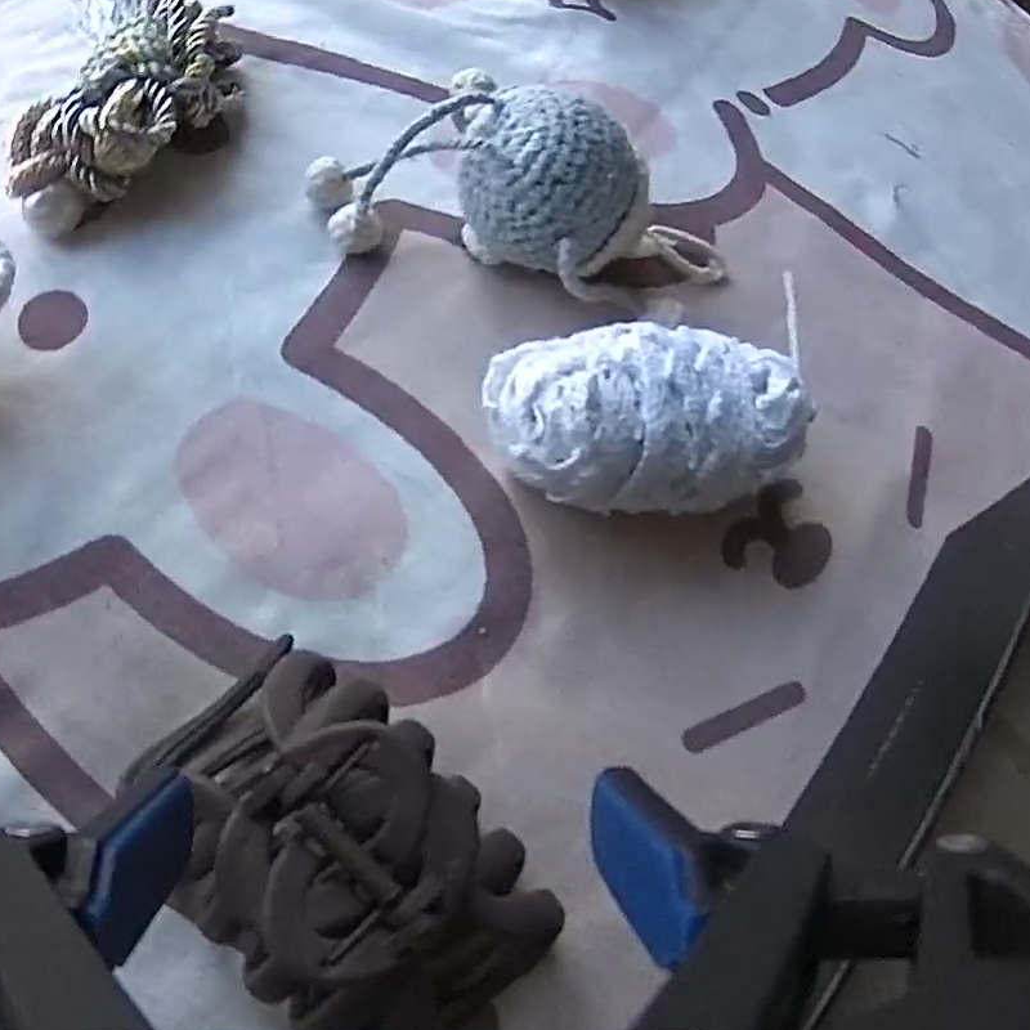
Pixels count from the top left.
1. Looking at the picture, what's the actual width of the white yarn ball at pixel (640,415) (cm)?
About 4.5 centimetres, judging by the image.
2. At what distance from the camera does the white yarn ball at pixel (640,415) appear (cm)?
Depth: 21.4 centimetres.
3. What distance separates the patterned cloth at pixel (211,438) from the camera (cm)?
That's 24.1 centimetres.
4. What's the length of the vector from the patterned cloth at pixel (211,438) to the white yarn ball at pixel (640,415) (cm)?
Just about 10.7 centimetres.
